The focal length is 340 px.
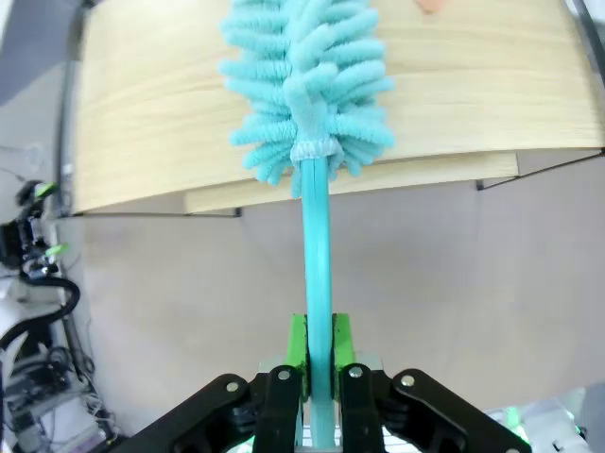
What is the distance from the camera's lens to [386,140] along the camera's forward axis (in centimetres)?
12.9

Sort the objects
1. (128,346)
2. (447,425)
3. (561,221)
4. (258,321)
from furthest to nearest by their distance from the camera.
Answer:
(128,346) → (258,321) → (561,221) → (447,425)

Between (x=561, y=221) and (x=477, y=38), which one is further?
(x=561, y=221)

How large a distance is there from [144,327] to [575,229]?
0.837 metres

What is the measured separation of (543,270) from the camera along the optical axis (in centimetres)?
43.6

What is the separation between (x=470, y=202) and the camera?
472 mm

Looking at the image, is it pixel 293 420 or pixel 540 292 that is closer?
pixel 293 420

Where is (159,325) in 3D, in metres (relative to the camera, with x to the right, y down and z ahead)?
(-0.276, 0.186, 0.667)

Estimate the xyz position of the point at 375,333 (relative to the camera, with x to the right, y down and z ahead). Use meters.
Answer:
(0.134, 0.157, 0.528)

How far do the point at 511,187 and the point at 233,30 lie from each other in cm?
47.8

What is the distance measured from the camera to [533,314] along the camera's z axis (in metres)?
0.442

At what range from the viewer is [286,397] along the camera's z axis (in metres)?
0.093

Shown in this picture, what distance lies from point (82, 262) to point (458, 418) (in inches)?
33.97

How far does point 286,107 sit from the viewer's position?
0.425 ft

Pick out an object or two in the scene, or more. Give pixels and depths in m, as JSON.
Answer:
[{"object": "teal duster", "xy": [304, 71], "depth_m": 0.127}]

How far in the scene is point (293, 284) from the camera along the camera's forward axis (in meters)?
0.569

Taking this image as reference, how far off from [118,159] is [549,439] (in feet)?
3.082

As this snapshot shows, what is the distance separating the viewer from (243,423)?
9.4 cm
